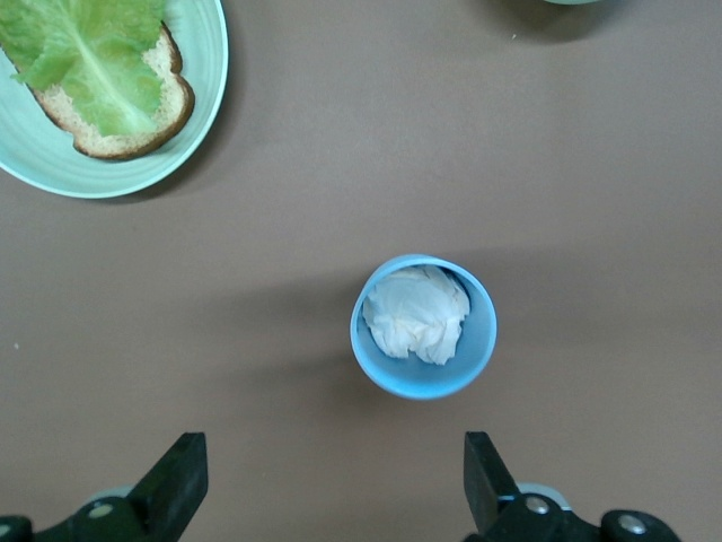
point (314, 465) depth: 362 millimetres
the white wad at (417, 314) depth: 285 millimetres
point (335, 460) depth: 361 millimetres
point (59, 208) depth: 330 millimetres
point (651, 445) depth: 356 millimetres
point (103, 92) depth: 269 millimetres
